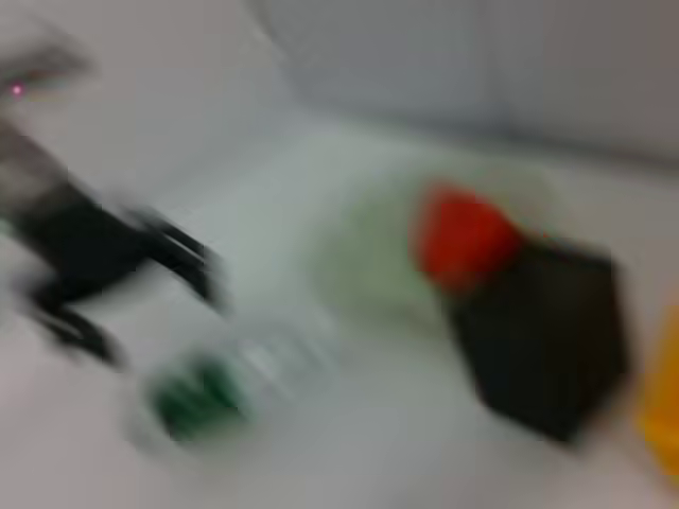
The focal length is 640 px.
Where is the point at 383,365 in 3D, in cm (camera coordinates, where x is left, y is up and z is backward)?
(-3.1, -9.1, -53.2)

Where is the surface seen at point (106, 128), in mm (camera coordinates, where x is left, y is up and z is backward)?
(323, 171, -870)

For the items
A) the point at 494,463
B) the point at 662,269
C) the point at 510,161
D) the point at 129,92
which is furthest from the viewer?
the point at 129,92

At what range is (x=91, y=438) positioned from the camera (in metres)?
0.608

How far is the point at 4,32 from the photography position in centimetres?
77.1

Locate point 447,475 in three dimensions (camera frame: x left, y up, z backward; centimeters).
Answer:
(-6.6, -14.4, -42.2)

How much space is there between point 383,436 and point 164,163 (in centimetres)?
60.3

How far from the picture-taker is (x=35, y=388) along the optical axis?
724 millimetres

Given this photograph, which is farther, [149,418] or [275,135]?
[275,135]

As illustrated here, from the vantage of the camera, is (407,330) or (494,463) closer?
(494,463)

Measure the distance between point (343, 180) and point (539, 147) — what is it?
0.272 meters

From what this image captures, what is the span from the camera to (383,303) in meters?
0.570

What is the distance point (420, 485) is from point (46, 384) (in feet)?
1.593

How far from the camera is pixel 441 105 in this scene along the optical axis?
77.3cm

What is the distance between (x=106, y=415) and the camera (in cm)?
62.8

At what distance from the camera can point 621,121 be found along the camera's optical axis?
59.5 cm

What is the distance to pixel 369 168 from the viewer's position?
2.852 feet

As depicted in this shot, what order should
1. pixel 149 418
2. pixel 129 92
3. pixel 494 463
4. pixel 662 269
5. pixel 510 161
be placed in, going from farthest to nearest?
pixel 129 92 > pixel 510 161 > pixel 149 418 > pixel 662 269 > pixel 494 463

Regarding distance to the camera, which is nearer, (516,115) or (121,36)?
(516,115)

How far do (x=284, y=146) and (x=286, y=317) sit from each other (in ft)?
1.462

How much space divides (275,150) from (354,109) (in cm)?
16.0

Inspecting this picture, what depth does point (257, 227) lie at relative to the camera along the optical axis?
85.2 cm

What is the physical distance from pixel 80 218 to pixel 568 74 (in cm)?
44.6
